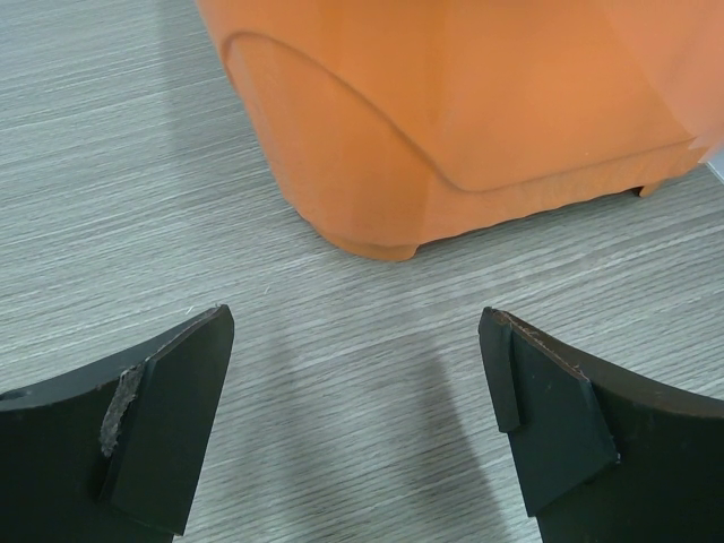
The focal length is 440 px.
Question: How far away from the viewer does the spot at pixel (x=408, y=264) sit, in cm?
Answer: around 22.8 cm

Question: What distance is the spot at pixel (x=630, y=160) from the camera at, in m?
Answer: around 0.186 m

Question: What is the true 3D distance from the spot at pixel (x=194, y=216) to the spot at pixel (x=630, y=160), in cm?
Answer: around 21.8 cm

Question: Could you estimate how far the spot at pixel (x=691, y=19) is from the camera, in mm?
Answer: around 120 mm

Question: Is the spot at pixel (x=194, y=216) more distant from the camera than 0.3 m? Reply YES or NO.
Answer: NO

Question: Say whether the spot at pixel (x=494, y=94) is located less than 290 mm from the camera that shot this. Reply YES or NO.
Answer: YES

